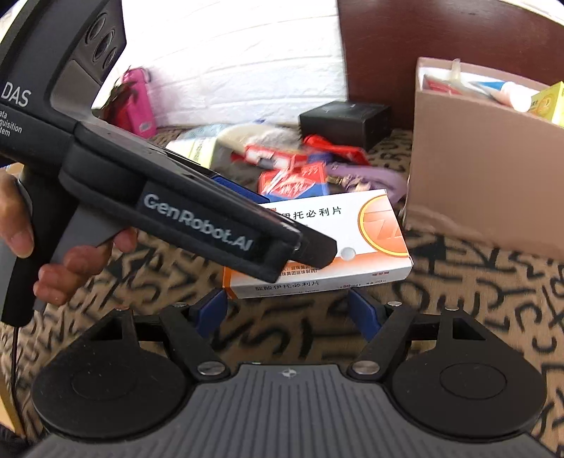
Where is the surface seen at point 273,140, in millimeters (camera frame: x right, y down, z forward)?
(-16, -106, 299)

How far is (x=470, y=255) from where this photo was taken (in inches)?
6.85

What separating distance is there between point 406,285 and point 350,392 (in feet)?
0.46

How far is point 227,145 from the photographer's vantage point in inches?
12.11

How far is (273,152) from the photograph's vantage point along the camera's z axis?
9.69 inches

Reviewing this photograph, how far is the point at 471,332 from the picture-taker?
0.07 m

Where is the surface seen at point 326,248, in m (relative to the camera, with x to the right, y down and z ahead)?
(0.020, 0.009, 0.136)

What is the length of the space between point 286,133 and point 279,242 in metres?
0.26

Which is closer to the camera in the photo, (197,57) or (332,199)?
(332,199)

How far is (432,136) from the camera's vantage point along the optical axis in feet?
0.48

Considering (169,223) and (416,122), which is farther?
(416,122)

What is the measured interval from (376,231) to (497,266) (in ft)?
0.38

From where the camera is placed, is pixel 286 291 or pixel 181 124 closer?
pixel 286 291

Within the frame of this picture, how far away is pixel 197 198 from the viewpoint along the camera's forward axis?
7.3cm

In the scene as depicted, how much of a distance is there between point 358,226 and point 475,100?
11.1cm

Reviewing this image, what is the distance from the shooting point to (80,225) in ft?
0.29

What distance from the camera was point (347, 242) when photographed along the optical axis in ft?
0.49
